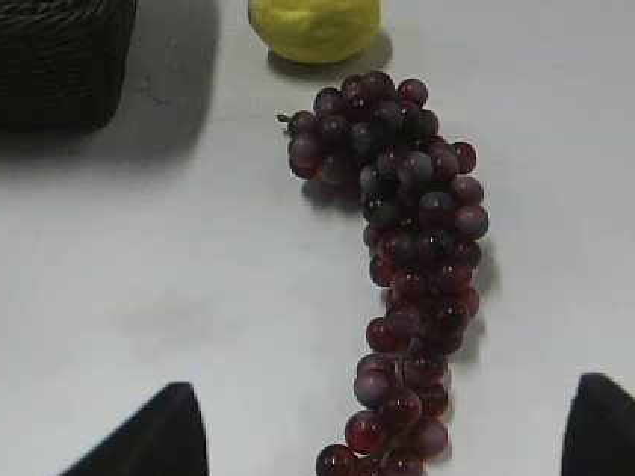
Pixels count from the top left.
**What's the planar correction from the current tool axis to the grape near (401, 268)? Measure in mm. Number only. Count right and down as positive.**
(+10, +74)

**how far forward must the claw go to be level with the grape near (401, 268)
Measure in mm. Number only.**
247

